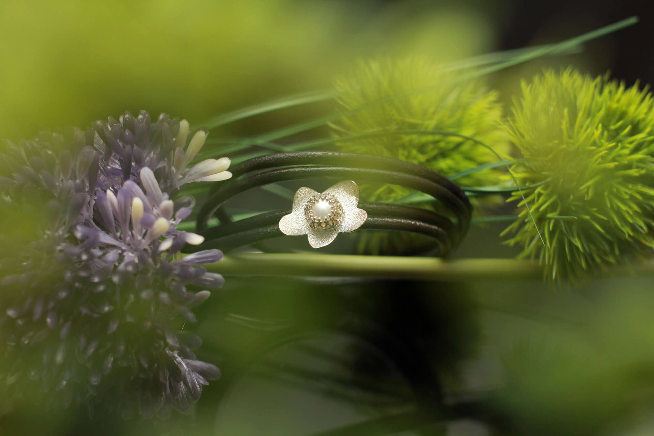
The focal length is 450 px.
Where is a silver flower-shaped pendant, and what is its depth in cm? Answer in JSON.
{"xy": [324, 214], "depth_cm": 10.7}
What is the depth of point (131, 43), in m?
0.140
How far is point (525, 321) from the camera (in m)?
0.158
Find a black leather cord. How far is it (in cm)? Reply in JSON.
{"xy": [344, 171], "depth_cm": 10.4}
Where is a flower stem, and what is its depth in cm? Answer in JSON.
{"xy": [376, 266], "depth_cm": 11.7}
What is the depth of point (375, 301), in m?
0.157
